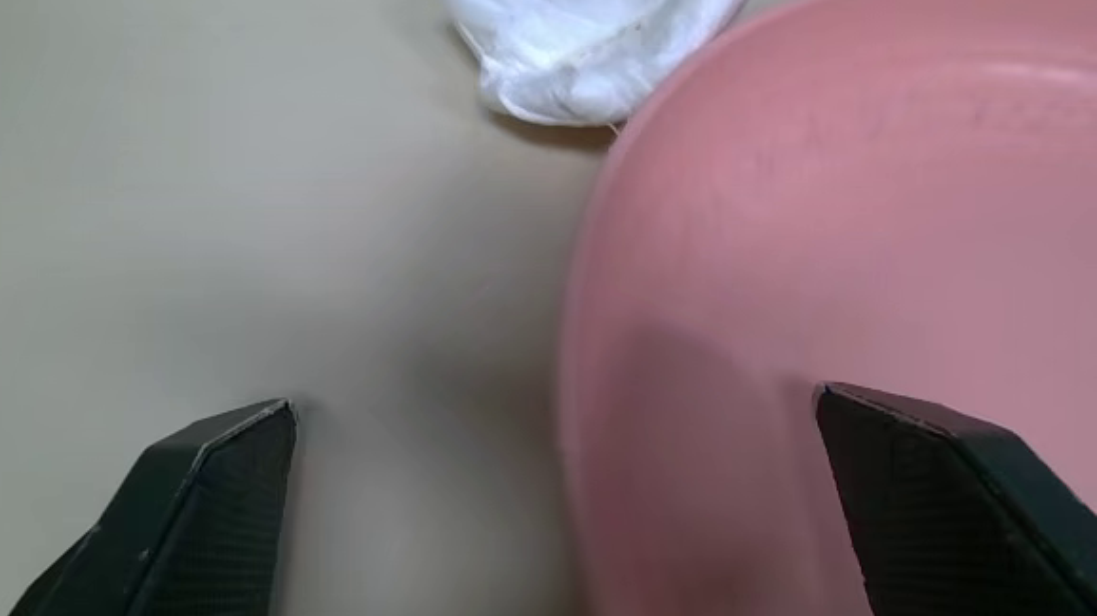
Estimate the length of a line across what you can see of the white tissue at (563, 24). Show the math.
Actual size ~ 4.8 cm
Opposite edges: (457, 24), (725, 24)
Size in the image = 725 - 457 = 268 px
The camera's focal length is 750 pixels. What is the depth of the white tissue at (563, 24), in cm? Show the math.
Depth = focal length * actual size / size in the image = 750 * 4.8 / 268 = 13.4 cm
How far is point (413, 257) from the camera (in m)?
0.13
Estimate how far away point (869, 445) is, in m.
0.09
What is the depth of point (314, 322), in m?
0.12
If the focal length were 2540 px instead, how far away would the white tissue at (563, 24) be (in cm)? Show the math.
Depth = focal length * actual size / size in the image = 2540 * 4.8 / 268 = 45.5 cm
